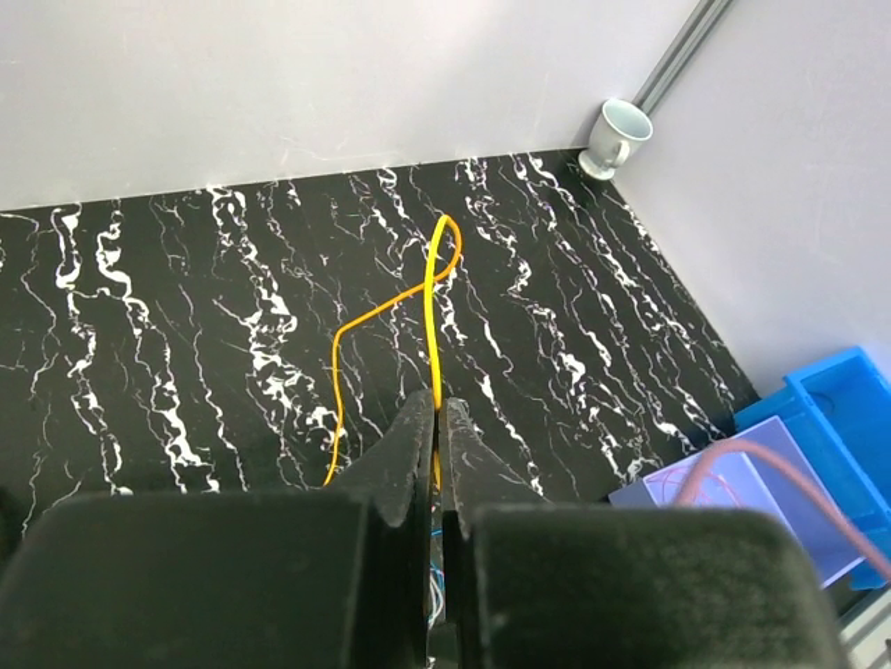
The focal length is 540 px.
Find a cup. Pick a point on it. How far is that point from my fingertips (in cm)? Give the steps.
Where the fingertips would meet: at (440, 410), depth ≈ 14.9 cm
Cup: at (623, 126), depth ≈ 83.7 cm
Forward = object depth - fingertip depth = 83.7 - 14.9 = 68.8 cm
Right of the fingertips ≈ 27.4 cm
Down from the fingertips ≈ -35.0 cm
Straight-line distance = √(forward² + right² + down²) = √(68.8² + 27.4² + (-35.0)²) = 81.9 cm
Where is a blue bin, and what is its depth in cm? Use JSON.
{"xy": [833, 403], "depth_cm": 71.5}
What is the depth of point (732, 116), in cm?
74.8
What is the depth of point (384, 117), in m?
0.674
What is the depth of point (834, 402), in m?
0.713
